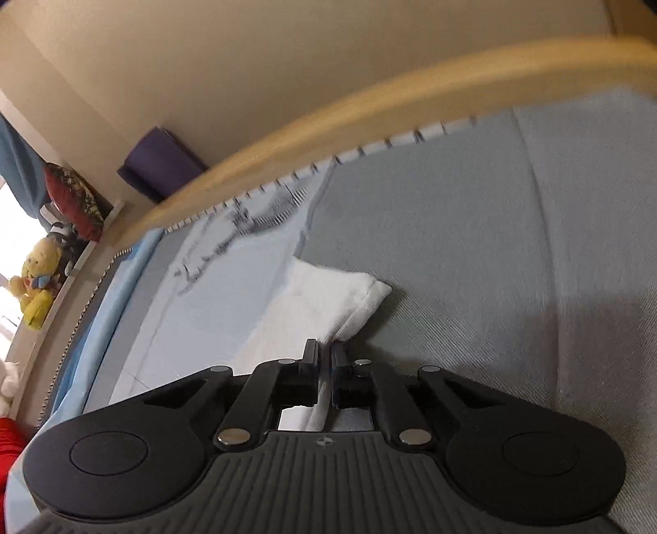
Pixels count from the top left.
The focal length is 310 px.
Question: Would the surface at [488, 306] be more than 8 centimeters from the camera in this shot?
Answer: Yes.

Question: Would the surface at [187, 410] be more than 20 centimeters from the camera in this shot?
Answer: No.

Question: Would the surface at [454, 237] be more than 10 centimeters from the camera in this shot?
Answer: Yes.

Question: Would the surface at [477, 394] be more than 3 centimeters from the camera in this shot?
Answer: Yes.

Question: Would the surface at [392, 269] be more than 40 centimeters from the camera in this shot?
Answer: No.

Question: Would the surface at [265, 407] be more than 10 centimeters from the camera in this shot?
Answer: No.

